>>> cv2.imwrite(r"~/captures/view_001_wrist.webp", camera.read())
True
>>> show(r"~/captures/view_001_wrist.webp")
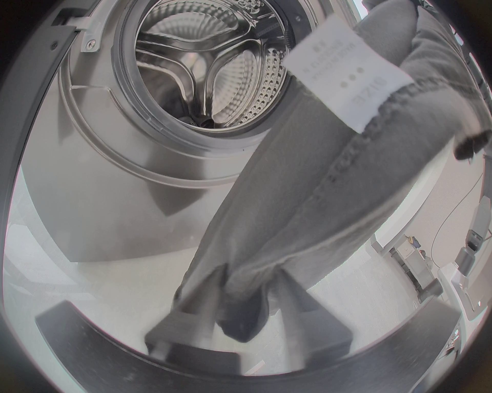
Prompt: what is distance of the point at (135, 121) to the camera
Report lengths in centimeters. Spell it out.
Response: Twelve centimetres

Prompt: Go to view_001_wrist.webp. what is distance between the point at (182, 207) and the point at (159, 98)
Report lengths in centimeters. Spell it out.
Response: Thirty-four centimetres

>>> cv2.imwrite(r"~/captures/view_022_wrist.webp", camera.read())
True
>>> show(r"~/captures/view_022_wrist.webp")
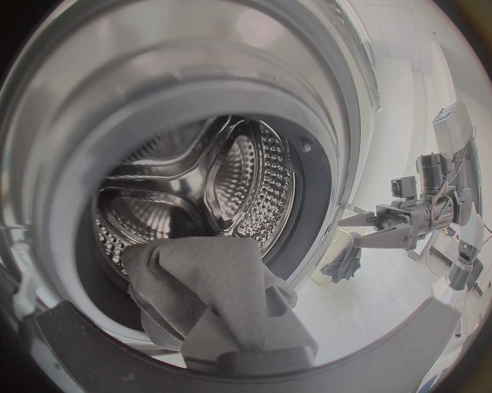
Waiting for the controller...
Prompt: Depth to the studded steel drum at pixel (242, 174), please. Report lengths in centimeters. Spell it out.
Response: Forty-four centimetres

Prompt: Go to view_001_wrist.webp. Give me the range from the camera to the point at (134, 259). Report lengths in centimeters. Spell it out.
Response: Twenty-five centimetres

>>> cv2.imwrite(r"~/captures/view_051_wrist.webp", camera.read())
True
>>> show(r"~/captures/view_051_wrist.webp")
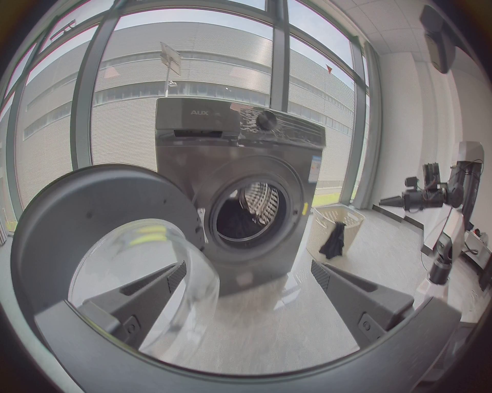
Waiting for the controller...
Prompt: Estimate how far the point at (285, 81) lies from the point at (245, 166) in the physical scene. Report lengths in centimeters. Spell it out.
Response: Ninety-seven centimetres

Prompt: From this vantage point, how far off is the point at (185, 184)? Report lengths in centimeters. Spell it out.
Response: Thirty-four centimetres

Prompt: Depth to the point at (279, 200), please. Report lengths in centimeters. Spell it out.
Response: Fifty-three centimetres

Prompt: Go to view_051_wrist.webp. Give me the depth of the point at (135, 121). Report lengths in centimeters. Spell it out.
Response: Sixty-eight centimetres

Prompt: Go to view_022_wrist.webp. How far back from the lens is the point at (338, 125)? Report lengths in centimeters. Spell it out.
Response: Twelve centimetres

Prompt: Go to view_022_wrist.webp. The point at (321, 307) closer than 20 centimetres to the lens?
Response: No

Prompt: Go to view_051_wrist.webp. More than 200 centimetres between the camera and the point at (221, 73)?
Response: No

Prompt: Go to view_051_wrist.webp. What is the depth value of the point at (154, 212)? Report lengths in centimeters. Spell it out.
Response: Nineteen centimetres

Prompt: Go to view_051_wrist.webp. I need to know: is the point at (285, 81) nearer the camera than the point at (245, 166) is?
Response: No

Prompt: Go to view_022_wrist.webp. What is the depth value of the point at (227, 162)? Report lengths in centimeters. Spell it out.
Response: Thirty-nine centimetres

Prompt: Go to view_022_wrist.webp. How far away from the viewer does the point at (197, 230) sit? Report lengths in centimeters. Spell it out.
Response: Forty centimetres

